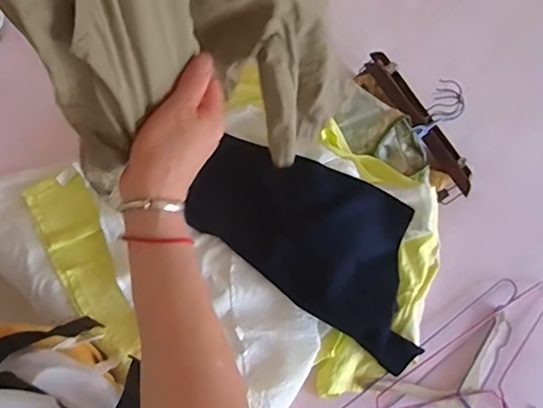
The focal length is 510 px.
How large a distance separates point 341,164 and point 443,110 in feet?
0.773

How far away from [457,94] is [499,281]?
359 millimetres

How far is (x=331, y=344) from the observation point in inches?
35.18

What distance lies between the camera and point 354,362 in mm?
906

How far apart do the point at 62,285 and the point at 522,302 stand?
2.767 feet

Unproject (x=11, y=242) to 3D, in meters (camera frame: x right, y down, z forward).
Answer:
(-0.470, 0.070, 0.896)

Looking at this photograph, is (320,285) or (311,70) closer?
(311,70)

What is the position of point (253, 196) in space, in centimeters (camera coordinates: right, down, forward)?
(-3.3, -1.3, 90.6)

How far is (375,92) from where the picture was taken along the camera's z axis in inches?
40.05

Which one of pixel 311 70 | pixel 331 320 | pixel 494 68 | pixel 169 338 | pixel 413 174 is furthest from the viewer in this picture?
pixel 494 68

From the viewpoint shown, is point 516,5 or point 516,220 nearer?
point 516,220

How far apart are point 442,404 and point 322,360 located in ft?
0.749

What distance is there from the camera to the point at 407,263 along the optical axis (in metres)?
0.936

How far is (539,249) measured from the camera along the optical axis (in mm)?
980

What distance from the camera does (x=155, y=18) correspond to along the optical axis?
32.0 centimetres

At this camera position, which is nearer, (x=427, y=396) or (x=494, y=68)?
(x=427, y=396)

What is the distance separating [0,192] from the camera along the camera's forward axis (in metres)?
0.924

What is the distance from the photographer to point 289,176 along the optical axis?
2.951 ft

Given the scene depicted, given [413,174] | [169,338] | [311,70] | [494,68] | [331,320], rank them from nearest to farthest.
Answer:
1. [169,338]
2. [311,70]
3. [331,320]
4. [413,174]
5. [494,68]

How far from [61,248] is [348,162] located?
1.771ft

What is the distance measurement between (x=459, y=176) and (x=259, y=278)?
427 millimetres

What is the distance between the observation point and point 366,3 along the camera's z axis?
1.132 m

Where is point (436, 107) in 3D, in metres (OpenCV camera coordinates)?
(0.313, -0.185, 0.986)
